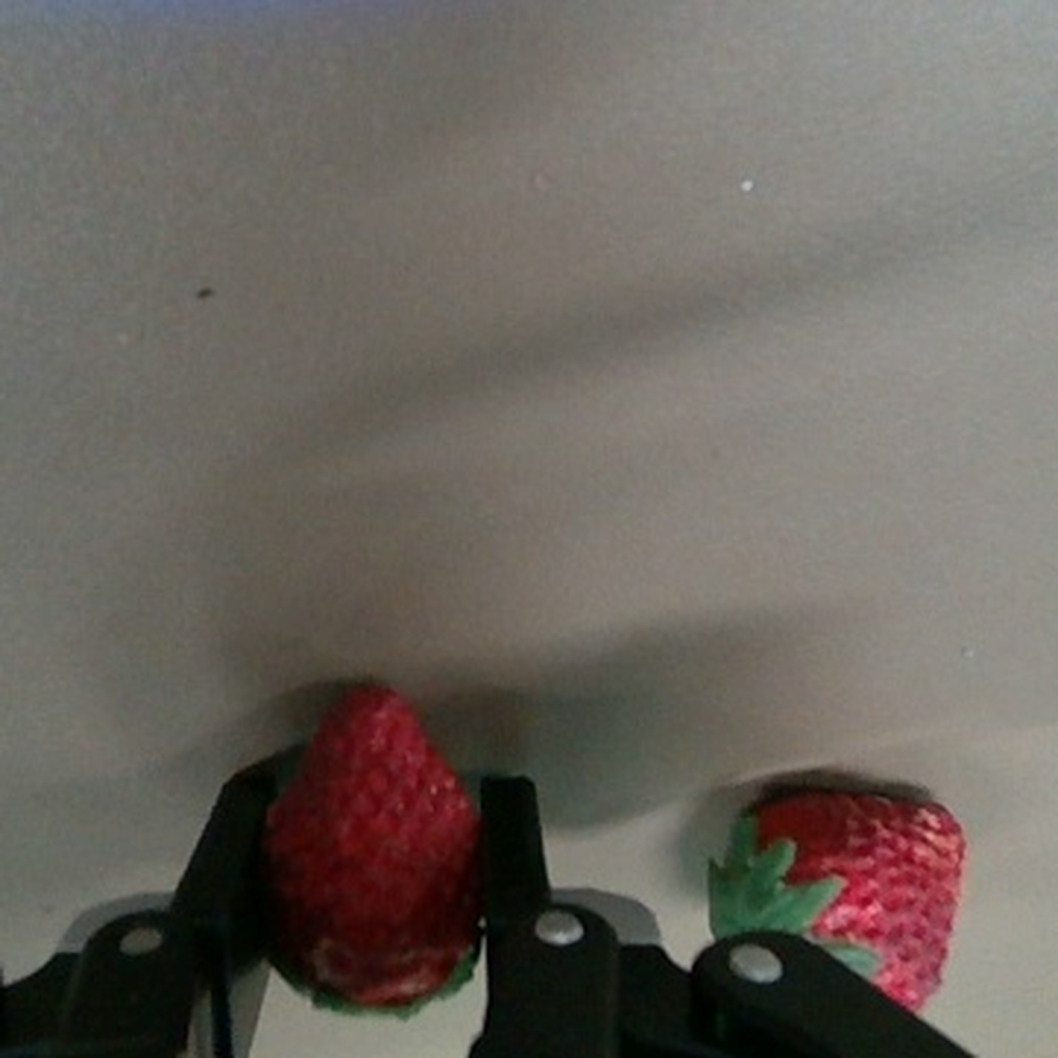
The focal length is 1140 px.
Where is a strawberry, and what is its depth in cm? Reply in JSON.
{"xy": [370, 839], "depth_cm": 13.4}
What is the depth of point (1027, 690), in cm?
15.6
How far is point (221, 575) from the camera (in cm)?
13.8
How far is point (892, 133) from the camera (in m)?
0.109
